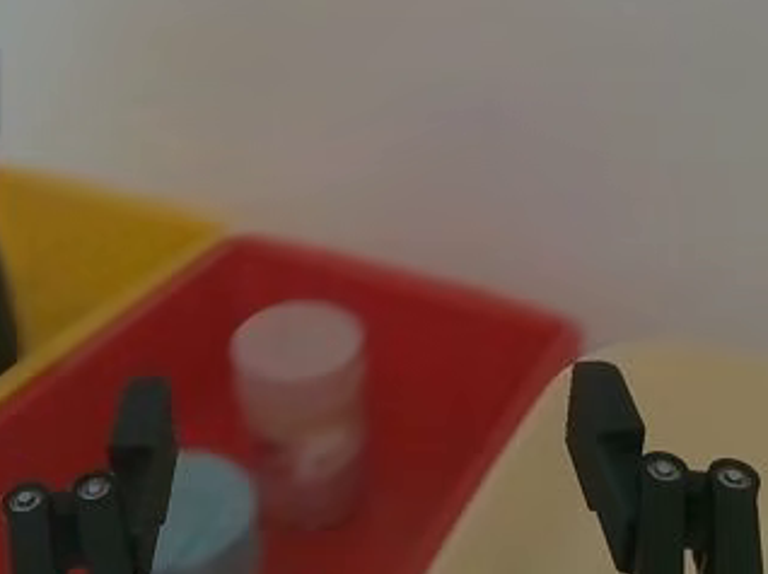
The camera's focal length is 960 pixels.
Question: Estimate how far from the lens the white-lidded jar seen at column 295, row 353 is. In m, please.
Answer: Roughly 0.36 m from the viewpoint.

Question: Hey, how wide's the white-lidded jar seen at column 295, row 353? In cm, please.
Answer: roughly 4 cm

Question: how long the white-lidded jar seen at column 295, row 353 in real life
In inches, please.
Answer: Roughly 3 in.

